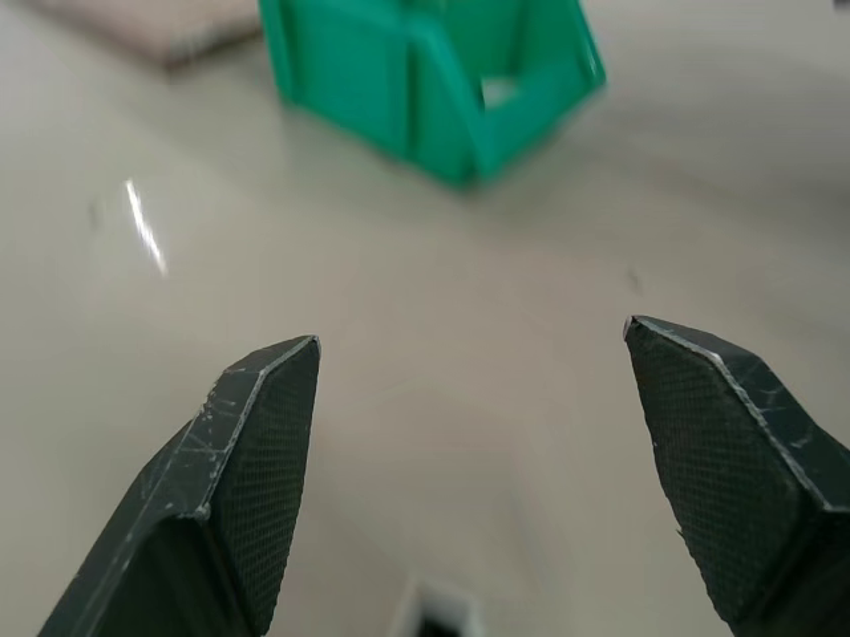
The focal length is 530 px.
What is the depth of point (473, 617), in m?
0.112
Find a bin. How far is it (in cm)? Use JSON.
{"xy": [453, 85], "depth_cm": 21.7}
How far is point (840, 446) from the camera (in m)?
0.061
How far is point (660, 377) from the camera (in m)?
0.088
